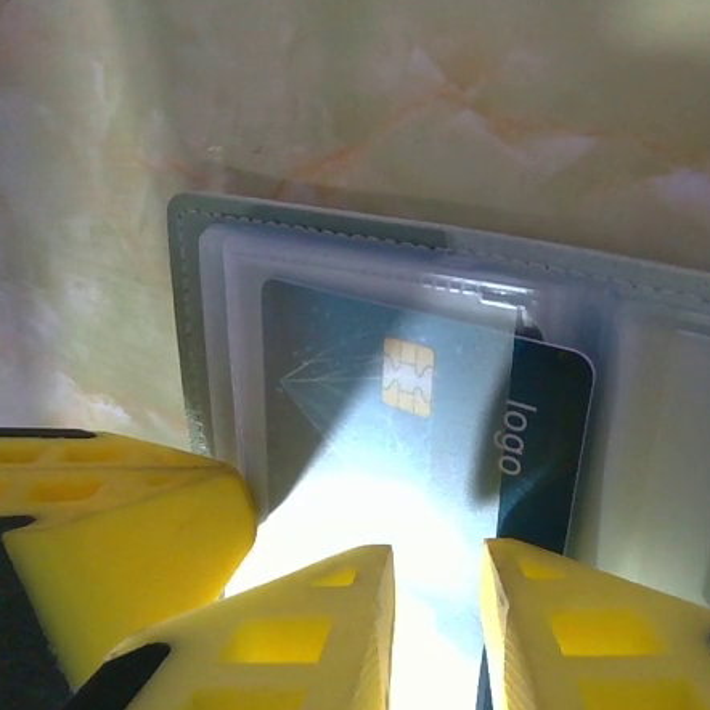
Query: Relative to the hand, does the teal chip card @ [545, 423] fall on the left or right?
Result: right
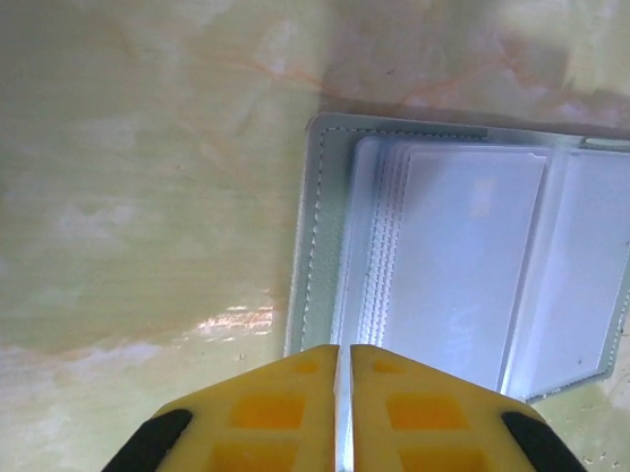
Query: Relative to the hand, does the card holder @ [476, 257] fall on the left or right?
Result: right
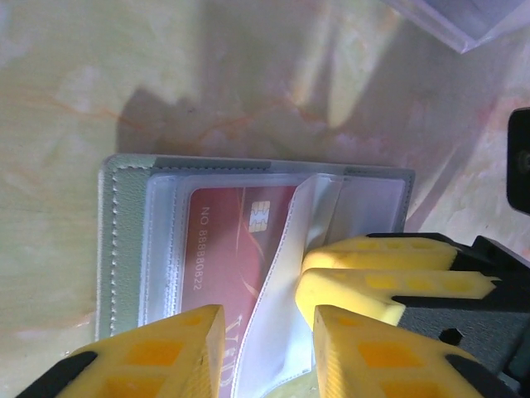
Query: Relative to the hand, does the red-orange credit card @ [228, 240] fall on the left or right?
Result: left
